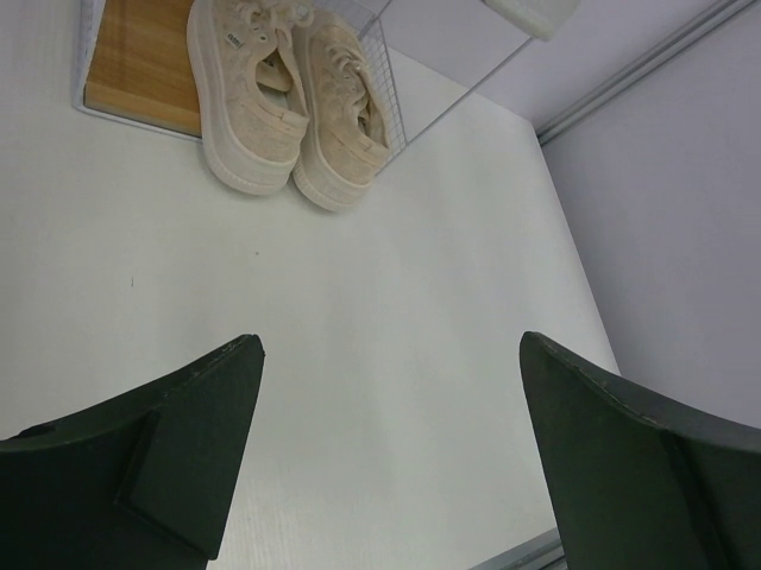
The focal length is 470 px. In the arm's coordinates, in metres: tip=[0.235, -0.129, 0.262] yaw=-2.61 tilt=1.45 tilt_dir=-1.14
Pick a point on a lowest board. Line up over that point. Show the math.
Lowest board: at (144, 58)
Going straight down, the gripper lands at: (169, 459)
Error right in the picture ≈ -0.107 m
Error up in the picture ≈ 0.326 m
Picture right, in the arm's axes = (cos(yaw), sin(yaw)) = (cos(-2.61), sin(-2.61)) = (-0.862, -0.507)
Picture up, in the arm's axes = (-sin(yaw), cos(yaw)) = (0.507, -0.862)
Move = error right × picture right + error up × picture up = -0.107 × (-0.862, -0.507) + 0.326 × (0.507, -0.862) = (0.258, -0.227) m
Target = tip + move = (0.235, -0.129) + (0.258, -0.227) = (0.493, -0.356) m
Distance to move = √(0.258² + (-0.227)²) = 0.344 m
Already lined up (within 0.02 m)? 0.344 ≥ 0.02, so no
